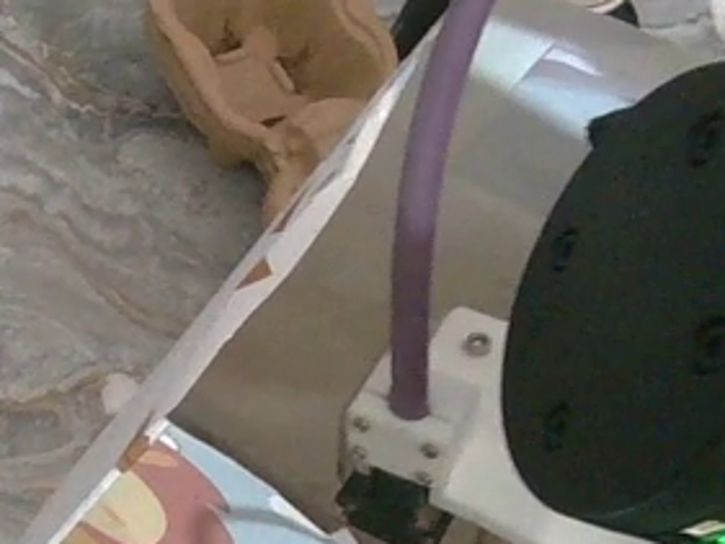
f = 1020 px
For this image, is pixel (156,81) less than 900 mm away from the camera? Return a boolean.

true

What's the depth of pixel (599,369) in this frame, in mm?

129 mm, roughly.

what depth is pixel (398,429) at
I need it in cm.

Approximately 20.8 cm.

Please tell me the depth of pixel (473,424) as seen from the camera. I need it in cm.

That's 21.0 cm.

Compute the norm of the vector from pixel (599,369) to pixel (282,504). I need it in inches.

Looks like 1.7 in.

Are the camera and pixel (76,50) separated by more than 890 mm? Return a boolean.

false

